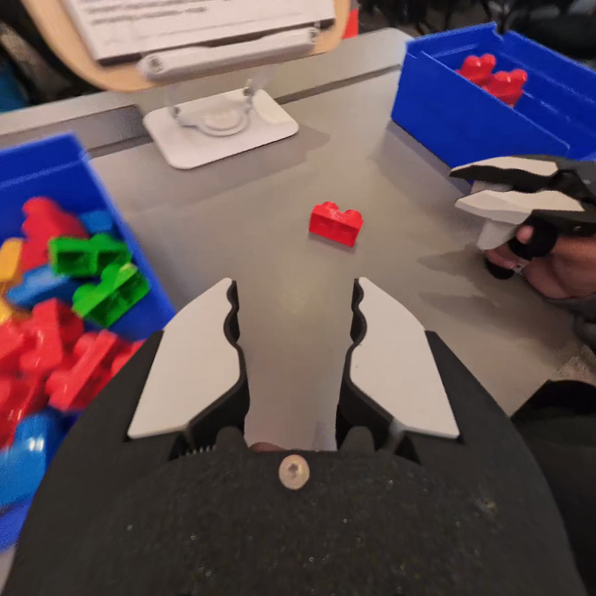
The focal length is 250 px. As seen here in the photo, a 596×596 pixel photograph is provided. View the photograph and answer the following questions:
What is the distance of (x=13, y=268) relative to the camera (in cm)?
24.9

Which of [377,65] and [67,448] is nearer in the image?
[67,448]

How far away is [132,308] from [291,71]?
57.4cm

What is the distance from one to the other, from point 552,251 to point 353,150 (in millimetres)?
312

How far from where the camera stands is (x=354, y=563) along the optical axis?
38 mm

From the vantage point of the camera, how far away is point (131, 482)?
0.166 feet

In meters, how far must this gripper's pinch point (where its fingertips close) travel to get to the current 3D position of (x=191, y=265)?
0.207

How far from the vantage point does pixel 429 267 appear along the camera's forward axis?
0.322 meters

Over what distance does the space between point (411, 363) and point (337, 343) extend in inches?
7.69

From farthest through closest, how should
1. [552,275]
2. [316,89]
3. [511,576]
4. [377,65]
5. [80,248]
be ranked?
1. [377,65]
2. [316,89]
3. [552,275]
4. [80,248]
5. [511,576]

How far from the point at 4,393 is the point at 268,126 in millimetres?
474

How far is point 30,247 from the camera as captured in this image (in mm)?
261

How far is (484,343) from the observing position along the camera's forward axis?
0.279 m

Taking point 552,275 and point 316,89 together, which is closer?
point 552,275

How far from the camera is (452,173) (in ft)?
0.834

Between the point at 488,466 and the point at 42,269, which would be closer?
the point at 488,466

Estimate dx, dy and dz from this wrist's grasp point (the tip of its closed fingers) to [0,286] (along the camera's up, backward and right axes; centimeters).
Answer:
(0.2, -10.6, -29.5)

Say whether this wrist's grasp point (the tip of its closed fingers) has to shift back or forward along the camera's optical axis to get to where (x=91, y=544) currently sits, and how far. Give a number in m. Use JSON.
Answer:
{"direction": "back", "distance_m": 0.103}

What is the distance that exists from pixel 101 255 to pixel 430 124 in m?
0.507

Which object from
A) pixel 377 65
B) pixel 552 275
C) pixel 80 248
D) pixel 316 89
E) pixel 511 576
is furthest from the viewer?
pixel 377 65

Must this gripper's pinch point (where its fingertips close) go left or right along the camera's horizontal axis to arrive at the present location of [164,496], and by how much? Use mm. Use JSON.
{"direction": "left", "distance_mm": 23}

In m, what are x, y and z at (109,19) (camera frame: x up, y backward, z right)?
(0.259, -0.232, -0.175)

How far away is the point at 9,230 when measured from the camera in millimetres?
266

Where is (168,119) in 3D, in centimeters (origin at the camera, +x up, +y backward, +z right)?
(30.4, -42.4, -22.0)

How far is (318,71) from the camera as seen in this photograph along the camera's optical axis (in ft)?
1.747

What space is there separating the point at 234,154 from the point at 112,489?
444 millimetres

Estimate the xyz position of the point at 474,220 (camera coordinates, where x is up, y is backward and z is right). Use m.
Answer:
(0.112, -0.363, 0.256)
